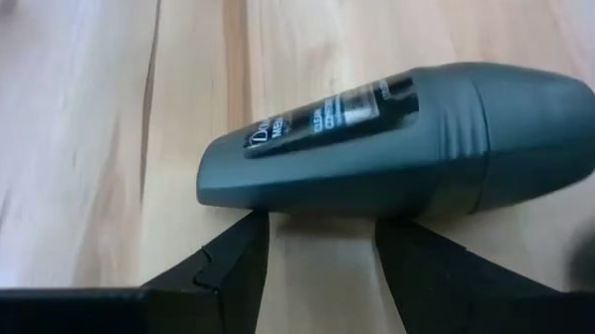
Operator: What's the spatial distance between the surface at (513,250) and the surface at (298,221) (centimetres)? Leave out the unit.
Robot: 6.9
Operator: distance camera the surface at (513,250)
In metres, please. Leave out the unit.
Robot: 0.102
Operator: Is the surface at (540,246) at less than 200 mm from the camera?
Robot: yep
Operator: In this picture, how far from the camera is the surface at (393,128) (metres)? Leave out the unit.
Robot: 0.071
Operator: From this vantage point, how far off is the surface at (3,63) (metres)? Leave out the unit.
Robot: 0.148
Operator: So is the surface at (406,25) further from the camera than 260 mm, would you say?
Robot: nope
